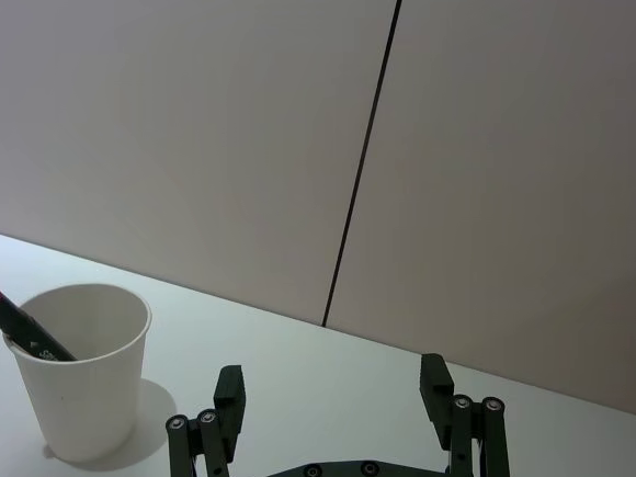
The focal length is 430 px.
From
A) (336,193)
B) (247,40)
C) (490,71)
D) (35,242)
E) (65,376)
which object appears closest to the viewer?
(65,376)

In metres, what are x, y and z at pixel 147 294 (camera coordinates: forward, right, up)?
(0.521, -0.206, -0.068)

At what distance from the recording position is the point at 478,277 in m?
0.451

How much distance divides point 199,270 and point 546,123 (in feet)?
1.324

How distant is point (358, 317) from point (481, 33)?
0.315m

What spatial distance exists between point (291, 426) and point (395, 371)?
143 millimetres

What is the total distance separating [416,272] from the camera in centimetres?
46.5

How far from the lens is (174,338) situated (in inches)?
18.22

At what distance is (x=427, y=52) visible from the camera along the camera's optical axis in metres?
0.374

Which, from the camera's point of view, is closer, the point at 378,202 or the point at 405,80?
the point at 405,80

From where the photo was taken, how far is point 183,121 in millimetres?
453

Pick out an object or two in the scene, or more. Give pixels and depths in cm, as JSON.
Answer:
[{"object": "cup", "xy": [79, 372], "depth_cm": 26.4}]

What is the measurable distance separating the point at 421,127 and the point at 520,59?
96 millimetres

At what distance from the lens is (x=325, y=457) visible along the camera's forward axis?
0.371 metres

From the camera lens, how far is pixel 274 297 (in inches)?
20.56

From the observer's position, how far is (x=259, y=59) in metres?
0.409

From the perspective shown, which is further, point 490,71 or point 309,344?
point 309,344

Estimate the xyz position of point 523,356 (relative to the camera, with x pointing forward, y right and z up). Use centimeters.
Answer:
(47.9, 23.1, -13.3)
